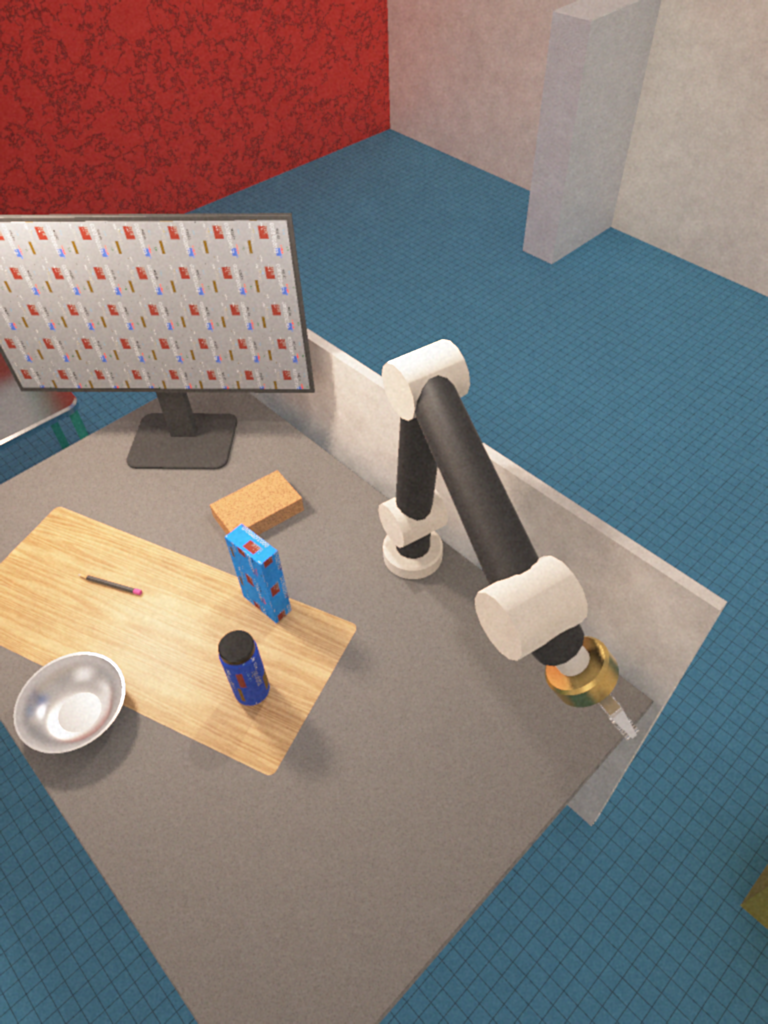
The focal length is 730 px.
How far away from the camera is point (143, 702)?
121.6 centimetres

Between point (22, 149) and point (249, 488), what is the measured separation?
2.509m

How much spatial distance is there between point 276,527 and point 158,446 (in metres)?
0.359

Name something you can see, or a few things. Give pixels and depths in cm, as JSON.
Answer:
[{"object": "pencil", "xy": [112, 584], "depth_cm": 136.0}]

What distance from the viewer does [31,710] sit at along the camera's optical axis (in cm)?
118.9

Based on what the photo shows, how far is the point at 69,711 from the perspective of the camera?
120.5 cm

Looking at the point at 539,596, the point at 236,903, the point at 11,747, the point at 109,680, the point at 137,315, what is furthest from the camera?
the point at 11,747

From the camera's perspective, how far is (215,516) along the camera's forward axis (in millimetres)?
1449

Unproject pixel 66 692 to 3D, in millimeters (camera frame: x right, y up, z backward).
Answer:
(-533, -303, -1226)

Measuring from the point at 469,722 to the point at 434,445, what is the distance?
48.9cm

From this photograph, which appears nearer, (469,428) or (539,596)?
(539,596)

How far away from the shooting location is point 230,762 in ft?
3.760

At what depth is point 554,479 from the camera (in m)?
2.480

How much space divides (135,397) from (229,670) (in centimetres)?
197.6

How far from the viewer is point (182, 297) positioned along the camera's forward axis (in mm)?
1325

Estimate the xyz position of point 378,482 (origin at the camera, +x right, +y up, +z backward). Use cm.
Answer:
(-1.2, 6.4, -157.6)

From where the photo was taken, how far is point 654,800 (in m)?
1.789

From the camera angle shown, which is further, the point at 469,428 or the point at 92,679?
the point at 92,679
